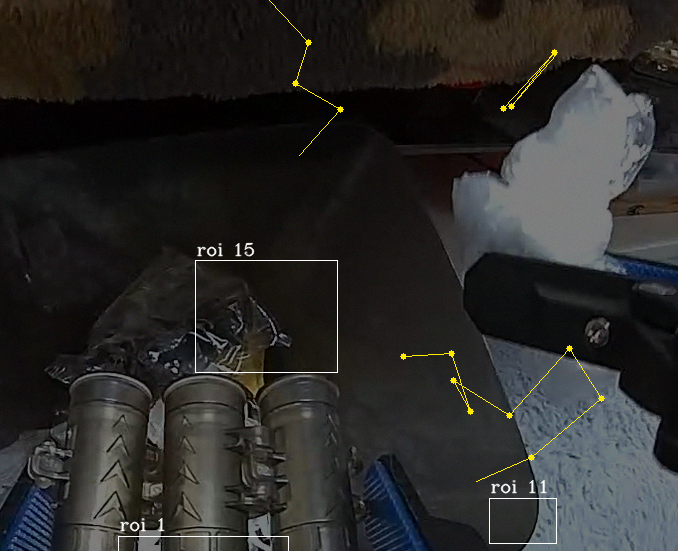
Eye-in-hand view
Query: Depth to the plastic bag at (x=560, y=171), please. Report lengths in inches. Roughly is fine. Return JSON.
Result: {"answer_in": 5}
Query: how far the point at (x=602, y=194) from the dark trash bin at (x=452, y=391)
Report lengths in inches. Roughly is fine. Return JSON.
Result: {"answer_in": 5}
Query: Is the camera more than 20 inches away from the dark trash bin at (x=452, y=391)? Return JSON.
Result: {"answer": false}
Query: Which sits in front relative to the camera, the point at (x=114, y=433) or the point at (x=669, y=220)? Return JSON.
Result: {"answer": "point at (x=114, y=433)"}
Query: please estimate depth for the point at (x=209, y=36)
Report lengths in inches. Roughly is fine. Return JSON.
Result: {"answer_in": 6}
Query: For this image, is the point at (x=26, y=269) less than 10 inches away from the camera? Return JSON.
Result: {"answer": true}
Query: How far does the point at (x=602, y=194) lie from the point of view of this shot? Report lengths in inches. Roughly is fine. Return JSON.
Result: {"answer_in": 5}
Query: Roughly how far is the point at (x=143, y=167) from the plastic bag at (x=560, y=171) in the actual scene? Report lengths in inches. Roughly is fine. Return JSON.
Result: {"answer_in": 6}
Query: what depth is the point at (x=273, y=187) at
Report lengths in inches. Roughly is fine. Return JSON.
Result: {"answer_in": 9}
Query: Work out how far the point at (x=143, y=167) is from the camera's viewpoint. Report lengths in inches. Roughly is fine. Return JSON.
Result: {"answer_in": 9}
